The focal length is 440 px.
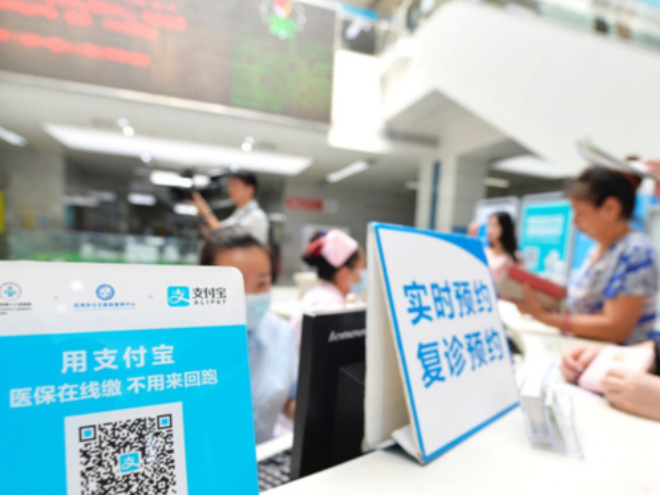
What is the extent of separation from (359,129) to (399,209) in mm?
6147

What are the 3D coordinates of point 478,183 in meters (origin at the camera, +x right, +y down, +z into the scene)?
(2.59, -1.05, 7.51)

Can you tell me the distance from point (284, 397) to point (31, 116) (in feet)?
23.9

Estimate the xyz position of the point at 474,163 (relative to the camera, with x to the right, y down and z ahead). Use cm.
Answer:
(248, -136, 741)

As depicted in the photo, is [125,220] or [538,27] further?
[125,220]

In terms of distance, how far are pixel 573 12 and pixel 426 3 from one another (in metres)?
2.95

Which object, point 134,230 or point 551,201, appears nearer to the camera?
point 551,201

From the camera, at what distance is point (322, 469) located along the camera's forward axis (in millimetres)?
700

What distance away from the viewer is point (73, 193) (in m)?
11.2

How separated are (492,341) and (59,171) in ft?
38.3

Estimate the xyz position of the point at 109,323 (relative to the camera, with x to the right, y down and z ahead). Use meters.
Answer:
(-0.19, 0.07, 0.39)

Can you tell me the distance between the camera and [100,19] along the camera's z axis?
486 centimetres

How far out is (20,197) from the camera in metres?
10.7

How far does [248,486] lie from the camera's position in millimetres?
401

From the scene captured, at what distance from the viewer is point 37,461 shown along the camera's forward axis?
1.11 ft

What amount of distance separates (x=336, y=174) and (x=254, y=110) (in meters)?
5.34

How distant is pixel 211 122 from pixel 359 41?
2518mm

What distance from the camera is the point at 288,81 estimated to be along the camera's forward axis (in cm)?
551

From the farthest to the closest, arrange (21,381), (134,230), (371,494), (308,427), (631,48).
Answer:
(134,230) → (631,48) → (308,427) → (371,494) → (21,381)

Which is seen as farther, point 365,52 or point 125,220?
point 125,220

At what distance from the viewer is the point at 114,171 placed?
39.1ft

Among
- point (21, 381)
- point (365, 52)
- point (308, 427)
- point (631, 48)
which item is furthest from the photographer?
point (365, 52)

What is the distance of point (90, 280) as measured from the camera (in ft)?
1.29
